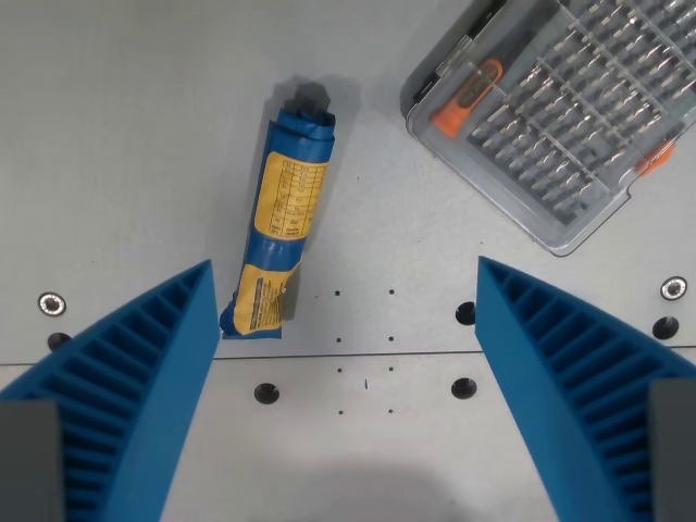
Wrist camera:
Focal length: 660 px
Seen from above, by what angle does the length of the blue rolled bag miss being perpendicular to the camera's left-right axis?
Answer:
roughly 17 degrees
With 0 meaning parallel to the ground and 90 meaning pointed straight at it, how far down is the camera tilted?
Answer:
roughly 64 degrees
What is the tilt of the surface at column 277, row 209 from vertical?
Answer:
roughly 77 degrees
